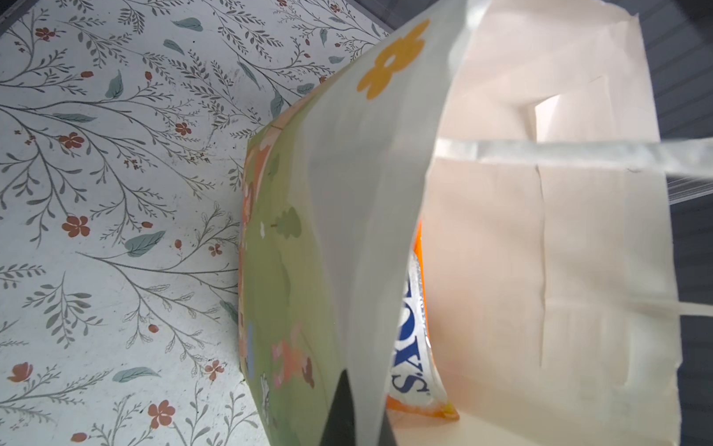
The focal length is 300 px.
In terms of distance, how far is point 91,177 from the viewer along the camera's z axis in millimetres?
266

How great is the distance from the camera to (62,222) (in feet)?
0.817

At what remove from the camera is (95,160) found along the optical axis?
0.889ft

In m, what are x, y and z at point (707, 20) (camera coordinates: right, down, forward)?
(0.544, -0.294, 0.455)

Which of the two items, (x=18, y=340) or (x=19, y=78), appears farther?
(x=19, y=78)

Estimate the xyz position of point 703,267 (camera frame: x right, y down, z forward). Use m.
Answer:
(0.784, 0.094, 0.672)

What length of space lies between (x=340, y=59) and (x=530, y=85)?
368 millimetres

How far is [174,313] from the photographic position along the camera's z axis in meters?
0.269

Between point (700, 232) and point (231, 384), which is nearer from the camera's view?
point (231, 384)

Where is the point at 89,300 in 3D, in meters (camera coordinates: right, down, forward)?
(-0.220, 0.059, 0.245)

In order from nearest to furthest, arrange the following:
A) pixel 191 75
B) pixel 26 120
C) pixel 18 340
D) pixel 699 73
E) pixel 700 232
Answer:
pixel 18 340
pixel 26 120
pixel 191 75
pixel 699 73
pixel 700 232

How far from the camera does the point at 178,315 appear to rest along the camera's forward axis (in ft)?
0.886

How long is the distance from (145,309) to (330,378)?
0.795ft

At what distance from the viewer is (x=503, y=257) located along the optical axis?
0.239 meters

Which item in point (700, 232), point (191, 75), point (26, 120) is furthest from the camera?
point (700, 232)

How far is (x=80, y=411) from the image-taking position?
0.226 m

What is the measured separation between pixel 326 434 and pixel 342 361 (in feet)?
0.061

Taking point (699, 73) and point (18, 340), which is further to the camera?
point (699, 73)

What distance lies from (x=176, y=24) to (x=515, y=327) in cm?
46.1

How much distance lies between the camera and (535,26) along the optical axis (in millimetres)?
103

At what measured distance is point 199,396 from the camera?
262 millimetres

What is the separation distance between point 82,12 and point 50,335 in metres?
0.294

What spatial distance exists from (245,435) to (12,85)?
0.354 metres
